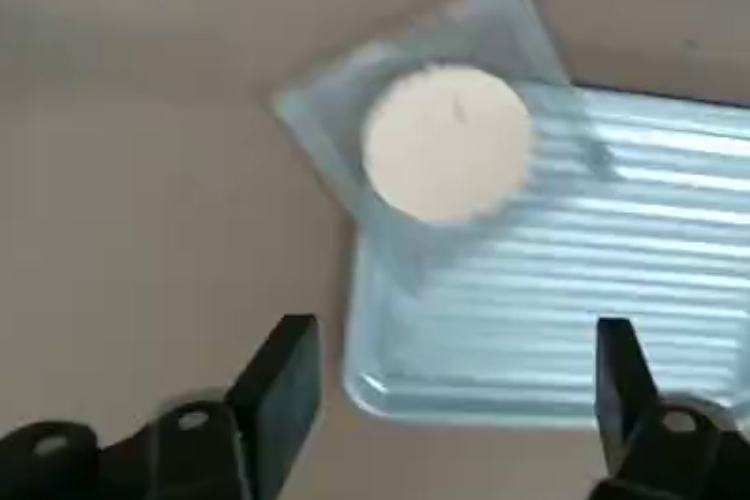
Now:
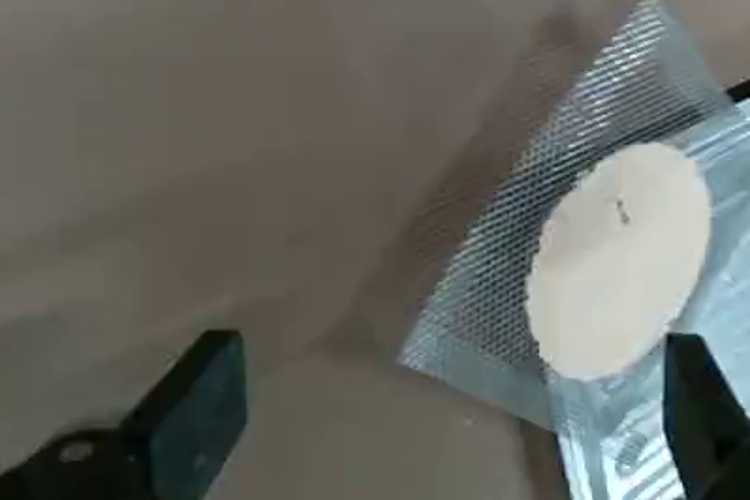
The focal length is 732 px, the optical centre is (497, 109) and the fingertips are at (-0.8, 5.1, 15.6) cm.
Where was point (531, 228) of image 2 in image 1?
[385, 79]
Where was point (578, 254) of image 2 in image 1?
[415, 119]
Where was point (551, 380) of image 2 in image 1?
[365, 188]
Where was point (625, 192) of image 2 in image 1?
[465, 100]
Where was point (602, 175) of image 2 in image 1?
[448, 76]
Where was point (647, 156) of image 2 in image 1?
[489, 85]
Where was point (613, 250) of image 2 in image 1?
[443, 133]
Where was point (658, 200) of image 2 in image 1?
[490, 121]
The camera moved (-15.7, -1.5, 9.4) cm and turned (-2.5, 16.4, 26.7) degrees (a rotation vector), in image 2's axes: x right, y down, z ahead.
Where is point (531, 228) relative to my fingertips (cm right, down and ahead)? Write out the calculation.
In image 1: (385, 79)
Lens distortion: small
Without the rotation = (385, 79) rotated by (2.5, -16.4, -26.7) degrees = (152, 154)
Disparity in x = 152 − 531 = -379 px
Pixels from centre = 152 − 497 = -345 px
Depth = (focal length × move right − pixels from centre × move ahead) ÷ disparity = (732 × (-15.7) − (-345) × 9.4) ÷ (-379) = (-11492.4 − (-3243)) ÷ (-379) = -8249.4 ÷ (-379) = 21.8 cm
Right of the camera = (x − centre x) × depth ÷ focal length = (531 − 497) × 21.8 ÷ 732 = 1.0 cm
Down from the camera = (y − centre y) × depth ÷ focal length = (228 − 109) × 21.8 ÷ 732 = 3.5 cm
From the fingertips = (right, down, depth) − fingertips = (1.0, 3.5, 21.8) − (-0.8, 5.1, 15.6) = (1.8, -1.6, 6.2) cm
Between the fingers? no
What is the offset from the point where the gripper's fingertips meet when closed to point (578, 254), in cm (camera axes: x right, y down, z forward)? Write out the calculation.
In image 1: (415, 119)
Lens distortion: small
Without the rotation = (415, 119) rotated by (2.5, -16.4, -26.7) degrees = (205, 177)
Disparity in x = 205 − 578 = -373 px
Pixels from centre = 205 − 497 = -292 px
Depth = (focal length × move right − pixels from centre × move ahead) ÷ disparity = (732 × (-15.7) − (-292) × 9.4) ÷ (-373) = (-11492.4 − (-2744.8)) ÷ (-373) = -8747.6 ÷ (-373) = 23.5 cm
Right of the camera = (x − centre x) × depth ÷ focal length = (578 − 497) × 23.5 ÷ 732 = 2.6 cm
Down from the camera = (y − centre y) × depth ÷ focal length = (254 − 109) × 23.5 ÷ 732 = 4.7 cm
From the fingertips = (right, down, depth) − fingertips = (2.6, 4.7, 23.5) − (-0.8, 5.1, 15.6) = (3.4, -0.4, 7.9) cm
Between the fingers? no
